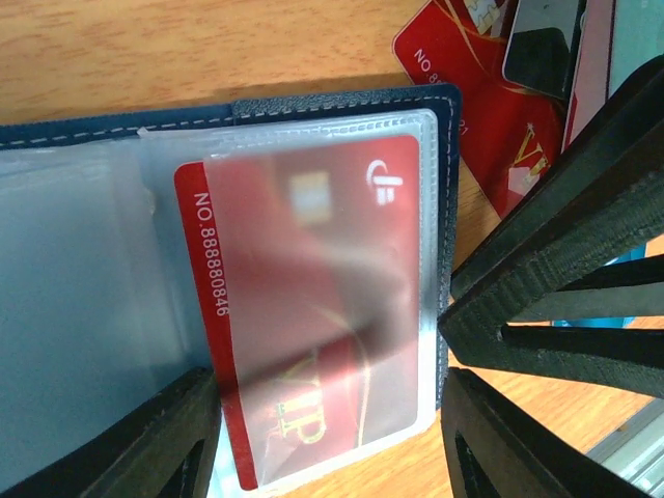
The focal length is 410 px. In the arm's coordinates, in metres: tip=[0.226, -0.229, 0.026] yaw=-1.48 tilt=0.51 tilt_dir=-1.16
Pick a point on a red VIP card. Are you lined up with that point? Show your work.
Red VIP card: at (303, 238)
Spot straight below the gripper: (314, 369)
Error right in the image ≈ -0.003 m
Error up in the image ≈ 0.035 m
Image right, in the arm's axes = (cos(yaw), sin(yaw)) = (cos(-1.48), sin(-1.48)) = (0.091, -0.996)
Image up, in the arm's axes = (-sin(yaw), cos(yaw)) = (0.996, 0.091)
Move = error right * image right + error up * image up = -0.003 * (0.091, -0.996) + 0.035 * (0.996, 0.091) = (0.035, 0.006) m
Goal = tip + move = (0.226, -0.229) + (0.035, 0.006) = (0.261, -0.223) m
Distance to move = sqrt(0.035^2 + 0.006^2) = 0.036 m
Lined up (within 0.02 m)? 0.036 >= 0.02, so no
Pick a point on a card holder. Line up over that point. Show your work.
Card holder: at (169, 348)
Spot straight below the gripper: (314, 369)
Error right in the image ≈ -0.033 m
Error up in the image ≈ 0.012 m
Image right, in the arm's axes = (cos(yaw), sin(yaw)) = (cos(-1.48), sin(-1.48)) = (0.091, -0.996)
Image up, in the arm's axes = (-sin(yaw), cos(yaw)) = (0.996, 0.091)
Move = error right * image right + error up * image up = -0.033 * (0.091, -0.996) + 0.012 * (0.996, 0.091) = (0.009, 0.034) m
Goal = tip + move = (0.226, -0.229) + (0.009, 0.034) = (0.235, -0.195) m
Distance to move = sqrt(0.009^2 + 0.034^2) = 0.035 m
Lined up already (within 0.02 m)? 0.035 >= 0.02, so no
